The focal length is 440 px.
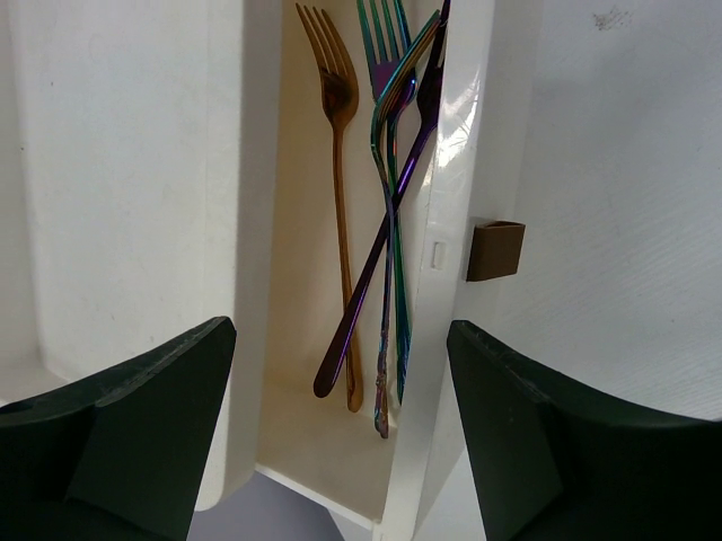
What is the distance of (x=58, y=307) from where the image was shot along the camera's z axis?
0.258 meters

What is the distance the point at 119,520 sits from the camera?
0.080m

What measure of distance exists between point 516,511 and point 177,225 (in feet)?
0.534

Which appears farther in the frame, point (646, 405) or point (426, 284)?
point (646, 405)

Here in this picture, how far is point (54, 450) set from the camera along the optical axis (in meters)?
0.063

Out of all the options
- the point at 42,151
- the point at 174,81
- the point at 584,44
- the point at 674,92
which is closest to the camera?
the point at 174,81

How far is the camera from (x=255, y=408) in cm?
19.0

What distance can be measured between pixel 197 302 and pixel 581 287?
27.5 centimetres

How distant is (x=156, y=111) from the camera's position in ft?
0.598

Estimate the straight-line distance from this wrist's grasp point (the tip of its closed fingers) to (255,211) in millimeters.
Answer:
54

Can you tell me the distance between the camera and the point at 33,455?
0.059 metres

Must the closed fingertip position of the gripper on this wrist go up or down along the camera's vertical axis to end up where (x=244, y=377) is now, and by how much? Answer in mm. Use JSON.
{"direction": "down", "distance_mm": 23}

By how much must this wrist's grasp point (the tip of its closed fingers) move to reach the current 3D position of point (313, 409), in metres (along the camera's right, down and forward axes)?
(-0.019, 0.057, 0.096)

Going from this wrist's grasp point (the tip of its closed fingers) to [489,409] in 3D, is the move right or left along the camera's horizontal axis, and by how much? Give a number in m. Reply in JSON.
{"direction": "right", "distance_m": 0.037}

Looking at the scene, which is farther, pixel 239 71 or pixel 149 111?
pixel 149 111

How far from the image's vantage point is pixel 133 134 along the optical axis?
0.193 m

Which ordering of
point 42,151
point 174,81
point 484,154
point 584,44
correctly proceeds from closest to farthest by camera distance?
point 484,154, point 174,81, point 42,151, point 584,44

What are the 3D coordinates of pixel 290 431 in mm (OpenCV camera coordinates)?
(-34, 79, 227)

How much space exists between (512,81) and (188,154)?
0.126 m

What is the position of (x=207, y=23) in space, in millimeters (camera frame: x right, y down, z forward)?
(-54, -92, 157)

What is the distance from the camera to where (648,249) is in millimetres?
302

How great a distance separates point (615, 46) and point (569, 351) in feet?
0.715

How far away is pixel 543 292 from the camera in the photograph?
1.128ft

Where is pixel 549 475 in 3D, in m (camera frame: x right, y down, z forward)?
(0.032, 0.033, 0.073)

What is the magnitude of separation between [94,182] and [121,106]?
4.4 centimetres

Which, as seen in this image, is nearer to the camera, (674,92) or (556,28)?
(674,92)
